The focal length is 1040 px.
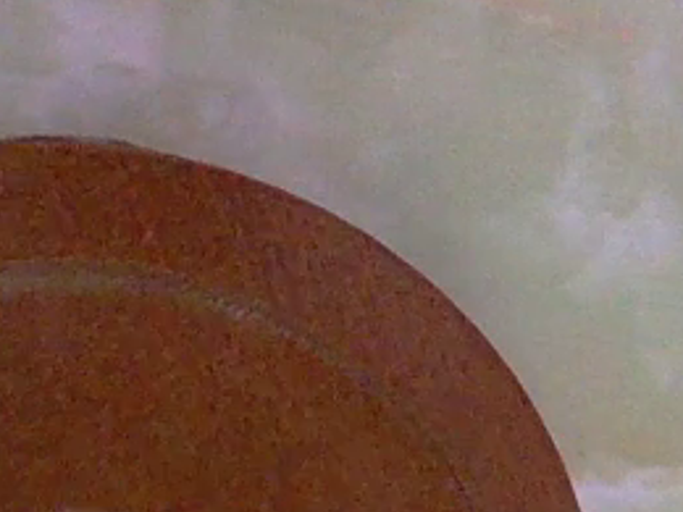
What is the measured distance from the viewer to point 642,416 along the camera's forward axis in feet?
0.387

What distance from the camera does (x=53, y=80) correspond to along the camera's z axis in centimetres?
10.2

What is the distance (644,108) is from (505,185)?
0.018 meters

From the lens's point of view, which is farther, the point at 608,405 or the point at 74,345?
the point at 608,405

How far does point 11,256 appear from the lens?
9.2 cm

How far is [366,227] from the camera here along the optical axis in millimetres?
109

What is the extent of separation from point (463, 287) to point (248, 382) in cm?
2.7

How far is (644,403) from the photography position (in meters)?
0.118

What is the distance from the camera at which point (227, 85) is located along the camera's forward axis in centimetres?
10.5

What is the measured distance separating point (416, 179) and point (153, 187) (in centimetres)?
3.0

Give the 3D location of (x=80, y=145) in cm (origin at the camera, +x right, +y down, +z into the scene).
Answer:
(-2.4, -1.0, 9.3)

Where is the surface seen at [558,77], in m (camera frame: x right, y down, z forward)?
(0.023, -0.019, 0.113)

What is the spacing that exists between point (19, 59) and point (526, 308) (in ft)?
0.193

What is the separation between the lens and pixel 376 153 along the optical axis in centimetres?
10.9

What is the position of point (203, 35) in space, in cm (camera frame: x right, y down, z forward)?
(-1.4, -2.2, 10.4)

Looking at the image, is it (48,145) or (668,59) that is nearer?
(48,145)

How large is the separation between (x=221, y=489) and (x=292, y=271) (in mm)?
23

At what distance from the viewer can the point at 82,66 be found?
0.102 m

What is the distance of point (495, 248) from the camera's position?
113 mm
